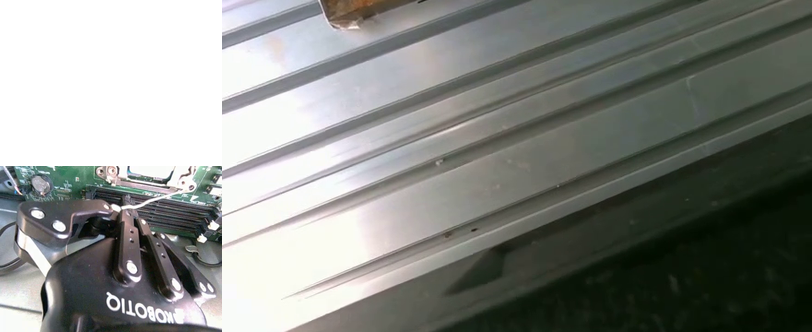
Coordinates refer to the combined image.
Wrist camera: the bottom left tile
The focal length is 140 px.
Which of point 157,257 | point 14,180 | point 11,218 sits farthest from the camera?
point 11,218

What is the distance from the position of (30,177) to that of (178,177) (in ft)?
0.521

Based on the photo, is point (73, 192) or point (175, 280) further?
point (73, 192)

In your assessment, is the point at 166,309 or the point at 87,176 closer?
the point at 166,309

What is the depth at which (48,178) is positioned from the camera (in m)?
0.152

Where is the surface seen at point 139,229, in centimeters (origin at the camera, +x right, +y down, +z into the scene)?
(2.2, -1.4, 10.5)

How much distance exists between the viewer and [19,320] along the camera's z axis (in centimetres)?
10.1

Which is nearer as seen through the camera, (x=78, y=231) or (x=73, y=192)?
(x=78, y=231)

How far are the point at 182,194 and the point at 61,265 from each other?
5.80 inches

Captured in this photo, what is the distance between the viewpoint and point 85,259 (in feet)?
0.208

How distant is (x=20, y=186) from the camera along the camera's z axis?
0.158 m

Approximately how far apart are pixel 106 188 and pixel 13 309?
0.142 metres

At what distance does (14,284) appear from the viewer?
0.388 ft

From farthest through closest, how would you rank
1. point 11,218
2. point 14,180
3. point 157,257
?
point 11,218 → point 14,180 → point 157,257

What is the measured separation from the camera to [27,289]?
11.7 centimetres

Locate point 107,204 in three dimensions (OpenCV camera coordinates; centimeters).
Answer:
(-0.2, -3.4, 10.6)

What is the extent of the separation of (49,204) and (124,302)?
6.4 cm

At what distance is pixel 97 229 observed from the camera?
0.350 feet

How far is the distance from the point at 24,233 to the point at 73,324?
0.051m

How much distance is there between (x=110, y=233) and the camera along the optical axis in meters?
0.106

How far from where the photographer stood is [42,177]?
0.147 m

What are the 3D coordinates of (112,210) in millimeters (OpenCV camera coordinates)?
(2, -29, 105)

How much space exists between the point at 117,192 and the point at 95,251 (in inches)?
4.14
